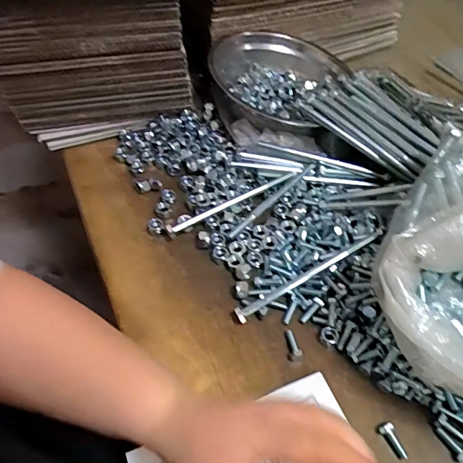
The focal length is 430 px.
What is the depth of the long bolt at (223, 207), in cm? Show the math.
Opposite edges: (167, 232), (294, 173)
Actual size ≈ 16.9 cm
Size in the image = sqrt((294 - 167)^2 + (232 - 173)^2) = 140 px
Distance from the camera = focal length * actual size / size in the image = 430 * 16.9 / 140 = 51.9 cm
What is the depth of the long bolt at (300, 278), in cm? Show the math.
Opposite edges: (235, 315), (382, 233)
Actual size ≈ 17.6 cm
Size in the image = sqrt((382 - 235)^2 + (315 - 233)^2) = 168 px
Distance from the camera = focal length * actual size / size in the image = 430 * 17.6 / 168 = 45.0 cm
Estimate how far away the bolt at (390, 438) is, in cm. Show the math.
Opposite edges: (381, 423), (407, 458)
Actual size ≈ 3.9 cm
Size in the image = sqrt((407 - 381)^2 + (458 - 423)^2) = 44 px
Distance from the camera = focal length * actual size / size in the image = 430 * 3.9 / 44 = 38.1 cm
